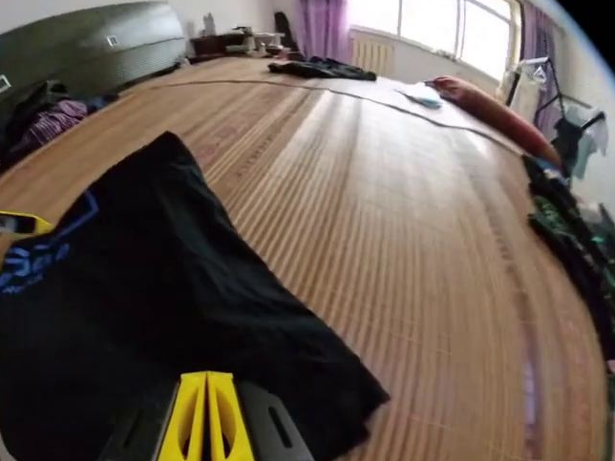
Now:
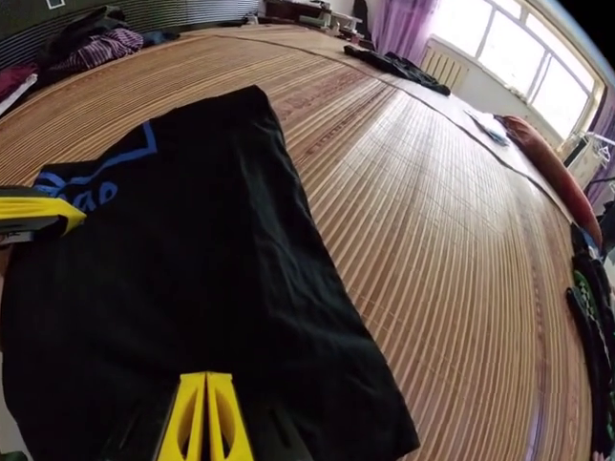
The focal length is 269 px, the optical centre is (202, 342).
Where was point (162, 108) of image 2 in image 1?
[106, 168]
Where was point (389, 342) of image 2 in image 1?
[336, 316]
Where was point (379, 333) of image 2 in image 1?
[325, 311]
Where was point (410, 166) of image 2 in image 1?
[338, 157]
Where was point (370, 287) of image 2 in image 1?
[310, 274]
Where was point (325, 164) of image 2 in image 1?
[253, 181]
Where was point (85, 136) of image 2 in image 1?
[48, 208]
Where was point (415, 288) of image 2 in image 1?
[356, 263]
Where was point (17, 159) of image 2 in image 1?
out of view
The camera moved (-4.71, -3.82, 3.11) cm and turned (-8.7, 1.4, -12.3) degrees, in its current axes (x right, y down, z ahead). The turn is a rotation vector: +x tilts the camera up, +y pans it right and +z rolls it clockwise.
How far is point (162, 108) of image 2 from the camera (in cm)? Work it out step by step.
In image 1: (106, 168)
Lens distortion: too large to triangulate
Depth by eye ≈ 41.9 cm
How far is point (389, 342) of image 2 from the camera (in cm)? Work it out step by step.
In image 1: (336, 316)
Lens distortion: too large to triangulate
Depth by eye ≈ 24.4 cm
